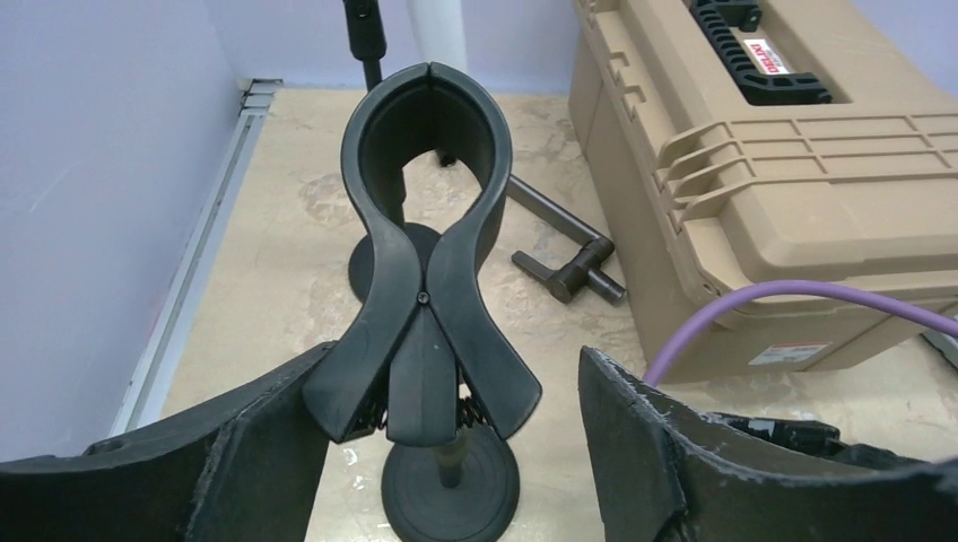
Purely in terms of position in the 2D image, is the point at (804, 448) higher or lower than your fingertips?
The point at (804, 448) is lower in the 2D image.

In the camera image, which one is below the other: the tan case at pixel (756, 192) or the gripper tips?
The gripper tips appear below the tan case at pixel (756, 192) in the camera image.

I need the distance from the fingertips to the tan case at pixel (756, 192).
Something like 229 mm.

